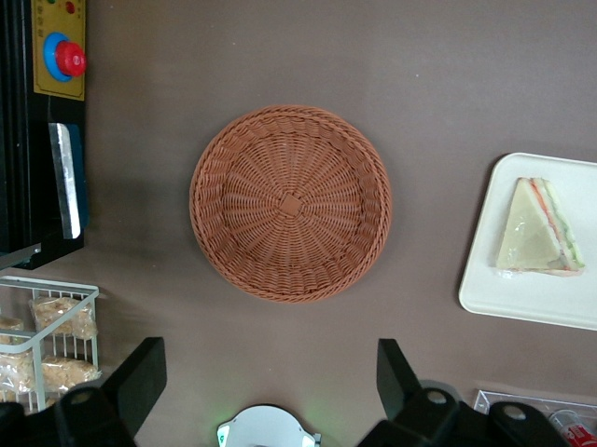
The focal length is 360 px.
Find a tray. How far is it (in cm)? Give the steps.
Location: (533, 304)
Endpoints: (526, 320), (549, 156)
Size in the image = √((549 - 526)² + (320 - 156)²) = 166 px
Actual size ≈ 26.9 cm
Distance = focal length × actual size / size in the image = 360 × 26.9 / 166 = 58.3 cm
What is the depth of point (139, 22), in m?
0.52
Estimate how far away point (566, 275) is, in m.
0.50
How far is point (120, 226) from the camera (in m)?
0.60
